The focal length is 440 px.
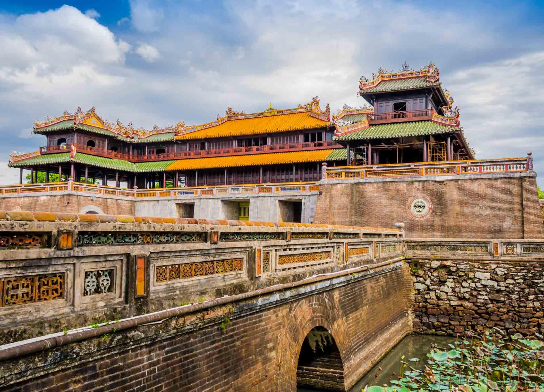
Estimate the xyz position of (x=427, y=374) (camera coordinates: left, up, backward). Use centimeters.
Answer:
(-414, -475, -1173)

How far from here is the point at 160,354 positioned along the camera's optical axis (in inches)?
196

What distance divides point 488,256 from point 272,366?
12.7 m

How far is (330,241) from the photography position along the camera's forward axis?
9984mm

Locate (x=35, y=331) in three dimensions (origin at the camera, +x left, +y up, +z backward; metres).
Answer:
(2.09, -1.19, -3.88)

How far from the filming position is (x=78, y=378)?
4.06m

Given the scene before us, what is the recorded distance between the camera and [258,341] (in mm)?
6891

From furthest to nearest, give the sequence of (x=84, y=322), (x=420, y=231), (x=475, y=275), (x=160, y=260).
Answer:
(x=420, y=231) → (x=475, y=275) → (x=160, y=260) → (x=84, y=322)

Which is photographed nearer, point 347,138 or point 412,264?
point 412,264

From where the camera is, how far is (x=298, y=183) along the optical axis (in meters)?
27.2

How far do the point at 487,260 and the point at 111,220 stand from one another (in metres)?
15.7

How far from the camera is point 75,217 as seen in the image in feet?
14.6

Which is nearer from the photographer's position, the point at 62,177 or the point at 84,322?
the point at 84,322

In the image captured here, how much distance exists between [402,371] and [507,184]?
39.3 feet

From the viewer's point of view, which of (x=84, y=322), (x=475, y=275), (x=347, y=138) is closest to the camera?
(x=84, y=322)

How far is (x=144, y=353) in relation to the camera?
4777mm

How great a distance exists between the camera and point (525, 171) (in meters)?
20.0

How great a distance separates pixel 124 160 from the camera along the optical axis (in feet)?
125

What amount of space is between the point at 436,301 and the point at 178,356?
14.0m

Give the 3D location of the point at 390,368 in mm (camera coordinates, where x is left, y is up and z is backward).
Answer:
(-3425, -4980, -12734)

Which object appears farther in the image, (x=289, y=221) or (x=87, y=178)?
(x=87, y=178)

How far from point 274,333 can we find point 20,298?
173 inches

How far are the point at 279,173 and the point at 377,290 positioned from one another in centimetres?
2054
